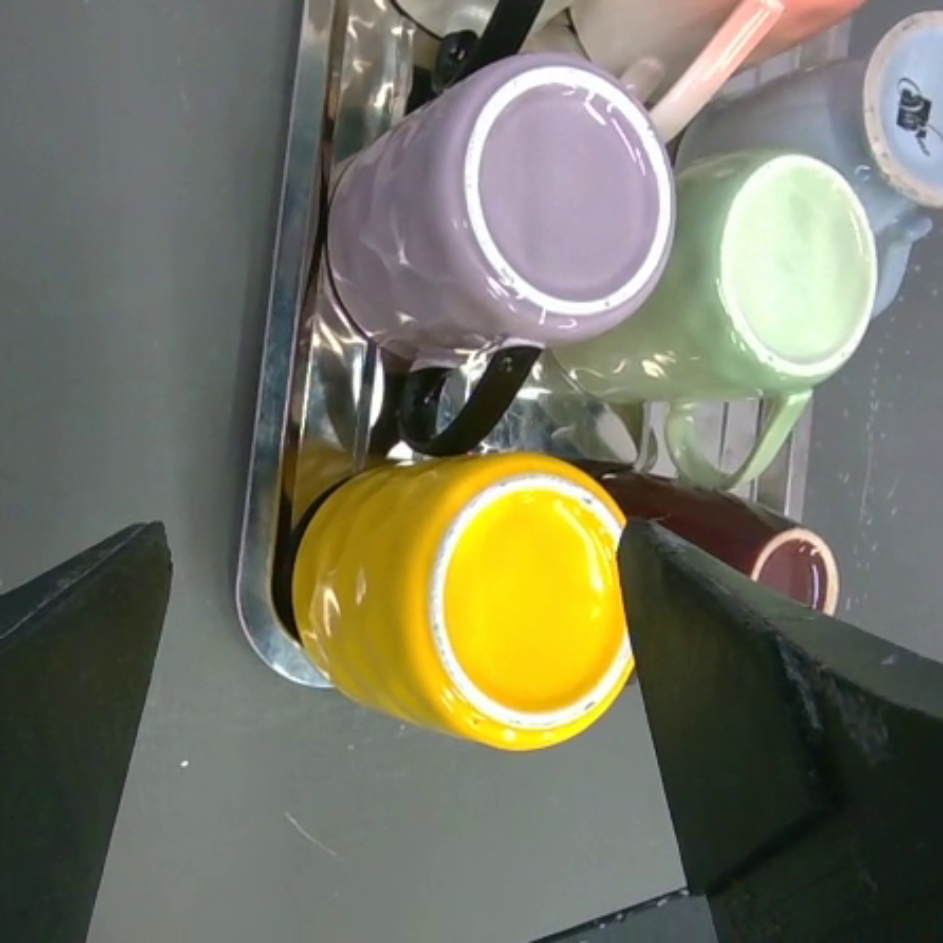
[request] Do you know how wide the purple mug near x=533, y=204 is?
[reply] 3.0 inches
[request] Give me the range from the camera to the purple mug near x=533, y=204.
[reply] 9.1 inches
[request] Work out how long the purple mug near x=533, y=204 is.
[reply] 4.5 inches
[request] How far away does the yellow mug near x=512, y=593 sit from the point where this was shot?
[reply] 8.9 inches
